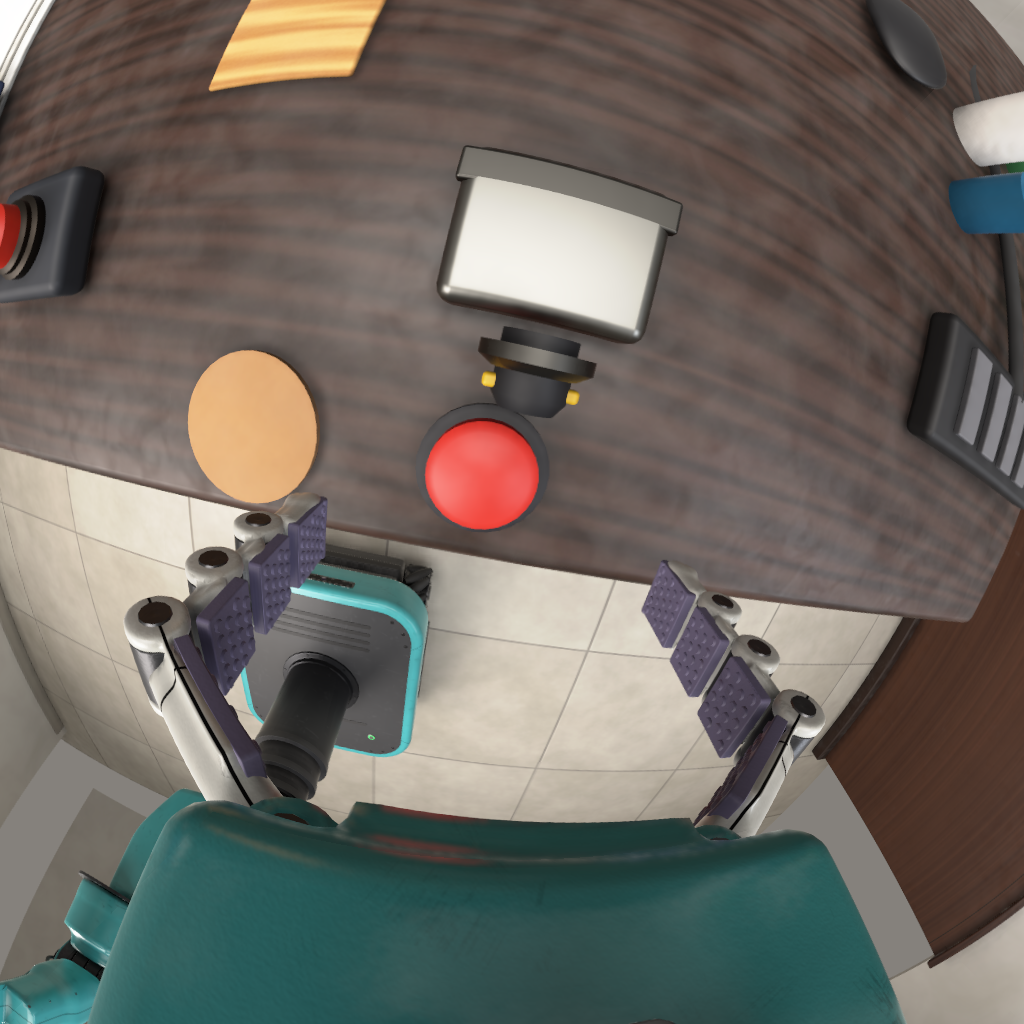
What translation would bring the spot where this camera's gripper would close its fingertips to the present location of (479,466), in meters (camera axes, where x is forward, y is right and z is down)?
(0.069, -0.010, -0.038)

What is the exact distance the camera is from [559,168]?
0.155 metres

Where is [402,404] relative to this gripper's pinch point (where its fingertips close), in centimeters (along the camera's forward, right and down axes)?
(7.4, -5.1, -7.2)

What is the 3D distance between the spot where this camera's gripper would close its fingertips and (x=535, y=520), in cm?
10.5

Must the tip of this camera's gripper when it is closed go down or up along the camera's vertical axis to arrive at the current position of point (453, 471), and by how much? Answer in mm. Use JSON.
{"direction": "up", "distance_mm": 36}

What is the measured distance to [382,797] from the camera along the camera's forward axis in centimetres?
151.9

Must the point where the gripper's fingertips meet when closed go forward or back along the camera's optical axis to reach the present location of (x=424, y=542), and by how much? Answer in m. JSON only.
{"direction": "forward", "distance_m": 0.106}

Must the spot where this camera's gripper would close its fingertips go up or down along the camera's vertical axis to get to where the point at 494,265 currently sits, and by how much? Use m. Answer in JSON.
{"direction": "up", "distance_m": 0.123}

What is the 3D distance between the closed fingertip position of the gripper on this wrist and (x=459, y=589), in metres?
1.013

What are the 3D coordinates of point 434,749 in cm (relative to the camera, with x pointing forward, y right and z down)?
(138.8, -27.2, 83.5)

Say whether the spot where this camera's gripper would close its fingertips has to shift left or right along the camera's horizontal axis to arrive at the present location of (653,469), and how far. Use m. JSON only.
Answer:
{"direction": "right", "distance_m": 0.086}

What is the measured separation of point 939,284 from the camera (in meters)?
0.192

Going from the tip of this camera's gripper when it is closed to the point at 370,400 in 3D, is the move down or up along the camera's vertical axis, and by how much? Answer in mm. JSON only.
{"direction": "up", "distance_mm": 75}

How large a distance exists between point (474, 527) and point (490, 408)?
6.3 centimetres

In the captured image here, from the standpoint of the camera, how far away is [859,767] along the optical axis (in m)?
1.315

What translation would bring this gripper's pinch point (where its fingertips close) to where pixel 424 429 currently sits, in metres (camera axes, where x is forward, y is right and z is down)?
(0.080, -0.040, -0.059)

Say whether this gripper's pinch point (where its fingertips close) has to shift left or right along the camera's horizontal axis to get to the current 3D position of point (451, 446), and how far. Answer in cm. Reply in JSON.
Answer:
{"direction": "left", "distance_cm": 2.4}

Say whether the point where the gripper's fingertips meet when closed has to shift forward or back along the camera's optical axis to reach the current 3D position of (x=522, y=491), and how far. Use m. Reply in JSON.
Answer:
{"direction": "forward", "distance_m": 0.075}

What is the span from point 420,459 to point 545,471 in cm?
6.7

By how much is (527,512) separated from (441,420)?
0.225 ft
